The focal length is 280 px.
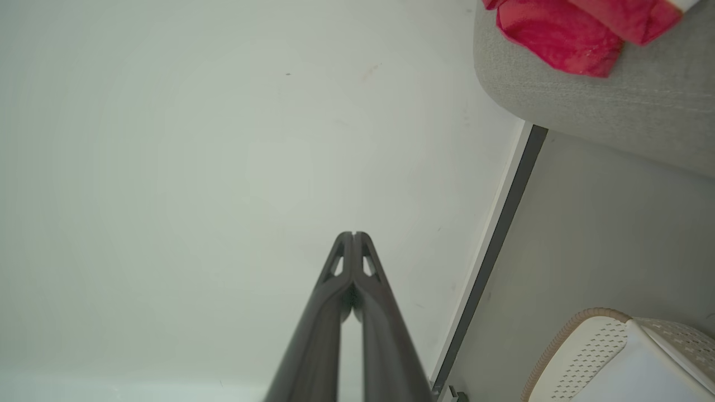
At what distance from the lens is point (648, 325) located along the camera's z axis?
30.3 centimetres

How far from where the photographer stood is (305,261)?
2.463ft

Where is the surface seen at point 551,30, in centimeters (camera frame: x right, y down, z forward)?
(13.3, -13.1, 17.5)

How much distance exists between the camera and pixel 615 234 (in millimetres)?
462

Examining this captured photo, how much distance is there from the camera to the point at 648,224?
41.0 centimetres

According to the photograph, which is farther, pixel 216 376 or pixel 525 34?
pixel 216 376

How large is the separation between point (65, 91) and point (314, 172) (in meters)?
0.528

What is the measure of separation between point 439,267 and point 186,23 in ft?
2.644

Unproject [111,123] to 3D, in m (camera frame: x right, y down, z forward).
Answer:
(-0.515, -0.211, 0.553)

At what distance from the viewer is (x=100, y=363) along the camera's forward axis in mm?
891

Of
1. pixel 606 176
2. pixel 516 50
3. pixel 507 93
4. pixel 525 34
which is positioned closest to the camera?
pixel 525 34

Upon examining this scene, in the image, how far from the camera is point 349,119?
585 millimetres

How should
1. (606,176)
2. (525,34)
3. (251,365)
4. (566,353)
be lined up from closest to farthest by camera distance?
(525,34) → (566,353) → (606,176) → (251,365)

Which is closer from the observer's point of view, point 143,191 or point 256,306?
point 143,191

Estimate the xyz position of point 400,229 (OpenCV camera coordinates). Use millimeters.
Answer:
(118, 17, 722)

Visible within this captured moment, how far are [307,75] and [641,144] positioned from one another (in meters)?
0.525

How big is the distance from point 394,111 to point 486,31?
11.80 inches

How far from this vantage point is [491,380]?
778mm

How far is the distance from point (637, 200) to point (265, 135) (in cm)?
70.4

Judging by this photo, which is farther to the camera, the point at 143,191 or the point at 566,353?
the point at 143,191

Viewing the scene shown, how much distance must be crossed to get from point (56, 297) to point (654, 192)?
1.413m

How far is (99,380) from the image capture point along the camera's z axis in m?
0.933

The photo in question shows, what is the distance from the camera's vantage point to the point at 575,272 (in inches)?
21.26
